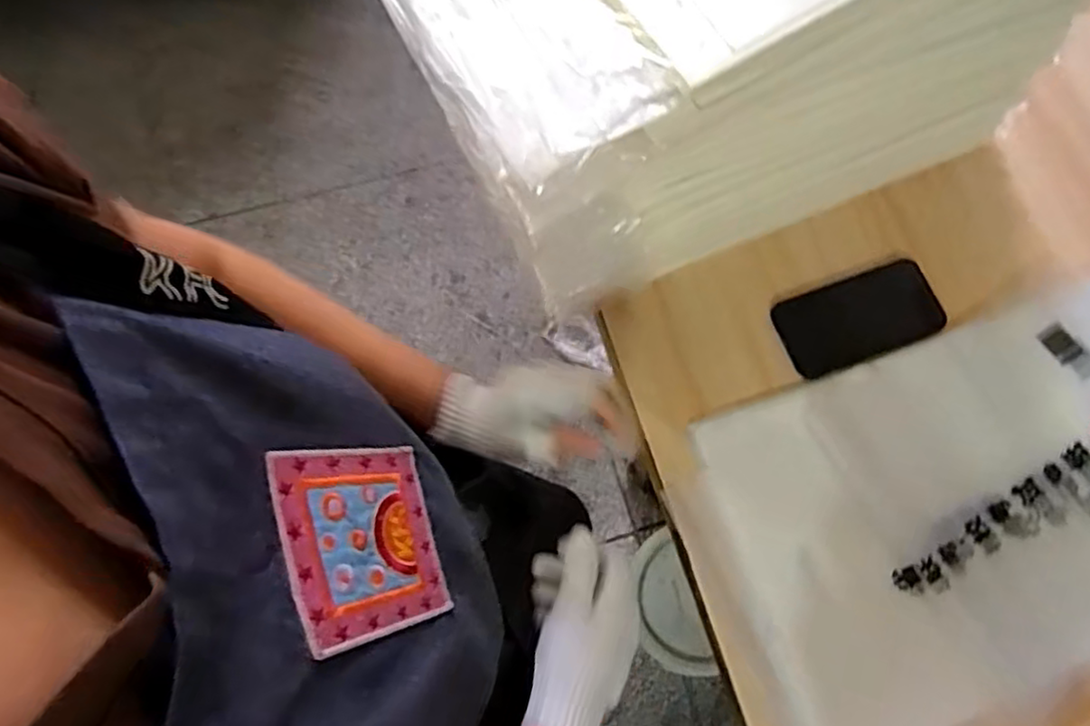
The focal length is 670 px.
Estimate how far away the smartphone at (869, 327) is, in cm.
61.4
